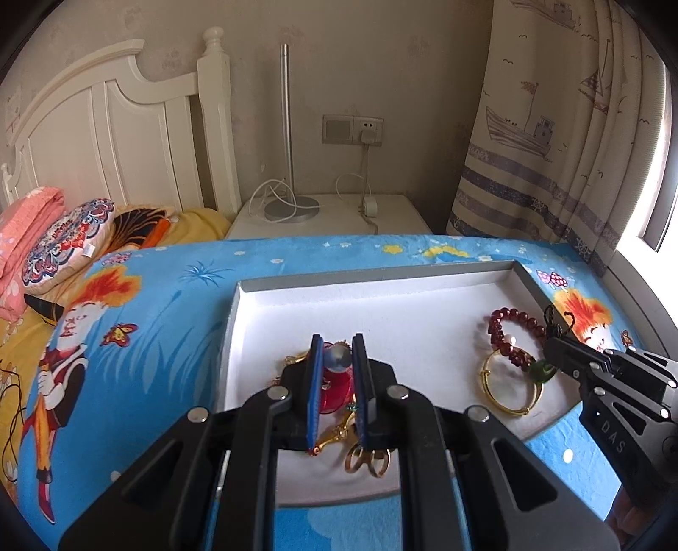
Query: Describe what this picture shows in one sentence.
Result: A black gripper reaches over a shallow box holding jewellery on a bed with a cartoon-patterned cover, while a second gripper at the right is by a beaded bracelet and a gold-coloured bangle.
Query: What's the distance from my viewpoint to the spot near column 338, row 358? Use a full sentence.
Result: The z-distance from the camera to the spot near column 338, row 358 is 11 cm.
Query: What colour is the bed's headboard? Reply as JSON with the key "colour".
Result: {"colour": "white"}
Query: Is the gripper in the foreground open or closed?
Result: The gripper's jaws are partly open, with a narrow gap between them.
